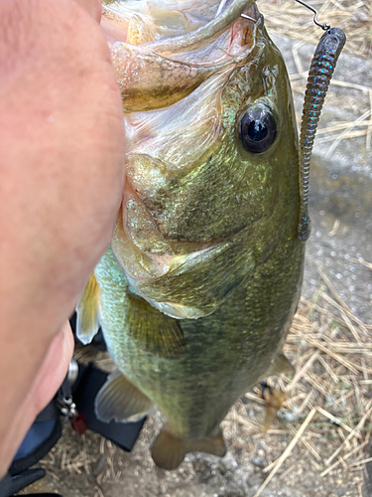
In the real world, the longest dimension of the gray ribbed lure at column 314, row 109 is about 7cm.
